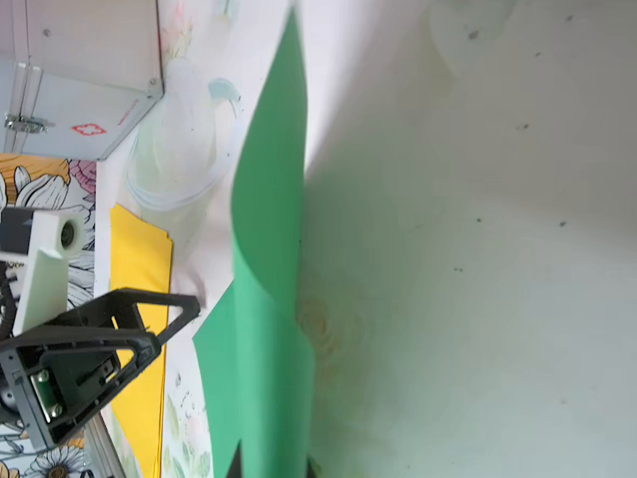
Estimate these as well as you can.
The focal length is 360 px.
Input: What's the depth to pixel 550,351?
Output: Somewhere near 0.144 meters.
Input: What's the depth to pixel 477,475?
Output: Somewhere near 0.163 meters.
Input: What's the depth to pixel 73,33?
Output: Somewhere near 0.304 meters.
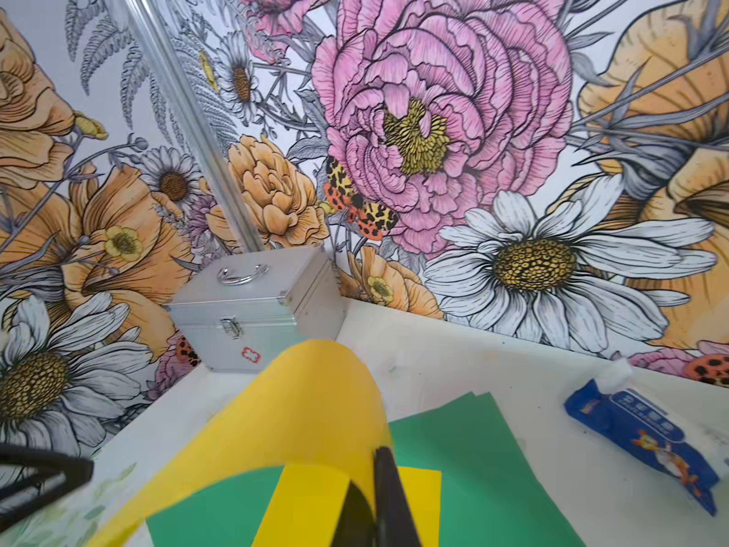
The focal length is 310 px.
Input: What's the depth to pixel 20,56?
Output: Somewhere near 0.471 meters.
Input: What's the depth to the blue packet at pixel 644,435?
Output: Somewhere near 0.298 meters.
Input: What's the depth to pixel 120,152?
Output: Somewhere near 0.568 meters.
